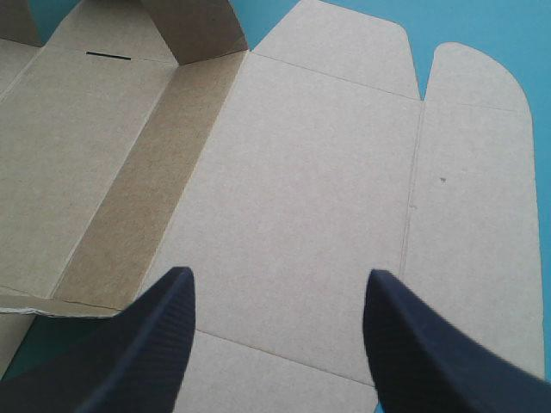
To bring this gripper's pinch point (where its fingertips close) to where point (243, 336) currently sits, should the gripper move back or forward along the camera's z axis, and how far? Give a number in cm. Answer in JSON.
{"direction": "forward", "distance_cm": 19.3}

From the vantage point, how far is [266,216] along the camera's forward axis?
0.370 m

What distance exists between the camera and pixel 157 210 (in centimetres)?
37.9

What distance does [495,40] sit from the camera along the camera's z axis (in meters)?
0.467

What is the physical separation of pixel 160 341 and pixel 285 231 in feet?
0.891

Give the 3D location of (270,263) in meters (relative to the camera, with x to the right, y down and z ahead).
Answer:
(-0.003, 0.063, 0.345)

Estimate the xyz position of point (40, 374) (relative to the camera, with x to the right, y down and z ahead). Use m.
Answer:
(-0.037, 0.030, 0.068)

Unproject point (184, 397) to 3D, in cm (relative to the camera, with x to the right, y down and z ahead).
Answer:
(-6.2, 14.5, 29.5)

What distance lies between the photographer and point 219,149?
16.38 inches

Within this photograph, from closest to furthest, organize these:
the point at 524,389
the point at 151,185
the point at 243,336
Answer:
the point at 524,389
the point at 243,336
the point at 151,185

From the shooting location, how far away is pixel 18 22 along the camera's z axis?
514 mm

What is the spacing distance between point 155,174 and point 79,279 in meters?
0.112

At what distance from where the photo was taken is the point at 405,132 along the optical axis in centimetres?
40.9

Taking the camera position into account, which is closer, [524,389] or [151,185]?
[524,389]

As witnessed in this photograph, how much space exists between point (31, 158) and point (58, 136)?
34mm

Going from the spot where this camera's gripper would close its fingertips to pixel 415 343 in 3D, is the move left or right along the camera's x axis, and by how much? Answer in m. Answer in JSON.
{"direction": "right", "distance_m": 0.026}

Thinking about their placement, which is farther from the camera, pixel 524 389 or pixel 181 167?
pixel 181 167

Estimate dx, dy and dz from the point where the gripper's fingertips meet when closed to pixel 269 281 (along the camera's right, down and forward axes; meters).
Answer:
(-0.006, 0.043, 0.215)

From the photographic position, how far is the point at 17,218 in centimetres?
38.9

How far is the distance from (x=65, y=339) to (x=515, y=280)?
343mm

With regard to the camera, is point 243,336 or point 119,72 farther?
point 119,72

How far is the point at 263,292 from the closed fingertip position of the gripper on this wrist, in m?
0.216

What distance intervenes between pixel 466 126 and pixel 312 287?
0.217m

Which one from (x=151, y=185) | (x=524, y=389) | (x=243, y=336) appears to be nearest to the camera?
(x=524, y=389)

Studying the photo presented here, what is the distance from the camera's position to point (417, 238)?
0.349 meters

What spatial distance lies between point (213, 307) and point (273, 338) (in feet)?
0.170

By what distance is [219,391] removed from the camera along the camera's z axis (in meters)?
0.295
